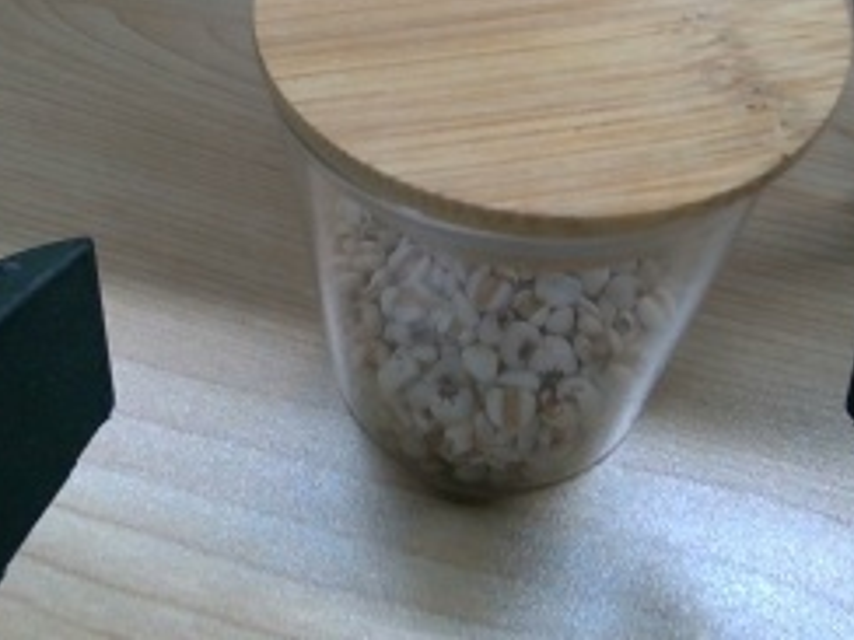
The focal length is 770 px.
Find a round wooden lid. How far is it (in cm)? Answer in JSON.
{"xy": [554, 22], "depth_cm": 10.0}
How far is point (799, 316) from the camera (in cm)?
17.2
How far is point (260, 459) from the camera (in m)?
0.156
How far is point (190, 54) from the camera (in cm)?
24.1
